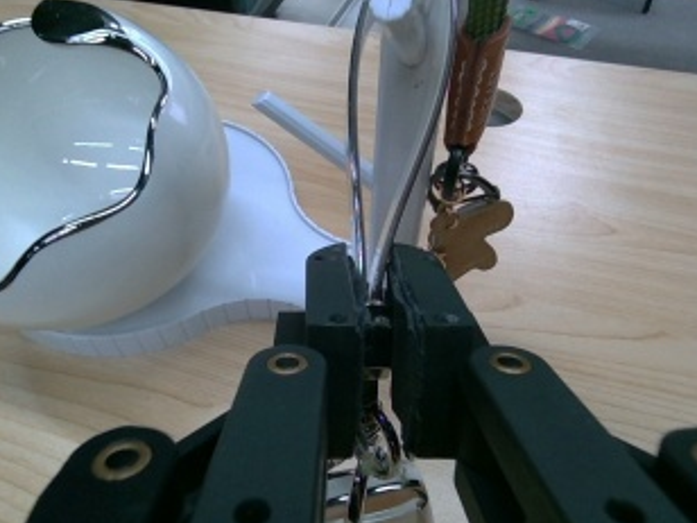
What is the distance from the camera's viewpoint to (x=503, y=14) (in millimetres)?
120

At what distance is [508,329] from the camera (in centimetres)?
23.1

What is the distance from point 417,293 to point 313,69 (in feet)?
1.088

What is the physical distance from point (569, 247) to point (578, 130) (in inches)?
4.27

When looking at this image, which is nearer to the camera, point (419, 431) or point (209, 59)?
point (419, 431)

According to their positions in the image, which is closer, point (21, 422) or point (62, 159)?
point (21, 422)

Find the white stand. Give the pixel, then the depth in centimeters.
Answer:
[410,114], 12.6 centimeters

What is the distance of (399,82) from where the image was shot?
11.9cm

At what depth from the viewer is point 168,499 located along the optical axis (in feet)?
0.181

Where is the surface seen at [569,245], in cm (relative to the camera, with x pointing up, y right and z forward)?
(0.8, 11.6, 26.4)

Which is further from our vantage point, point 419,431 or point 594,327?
point 594,327

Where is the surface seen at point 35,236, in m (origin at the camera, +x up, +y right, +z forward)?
(0.012, -0.156, 0.238)

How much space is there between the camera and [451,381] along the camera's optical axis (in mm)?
79

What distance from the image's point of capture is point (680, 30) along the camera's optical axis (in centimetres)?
174.4

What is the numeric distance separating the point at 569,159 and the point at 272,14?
171.0cm

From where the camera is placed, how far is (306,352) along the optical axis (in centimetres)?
7.4

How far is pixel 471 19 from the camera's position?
4.40 inches

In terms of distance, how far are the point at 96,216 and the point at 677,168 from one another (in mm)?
321
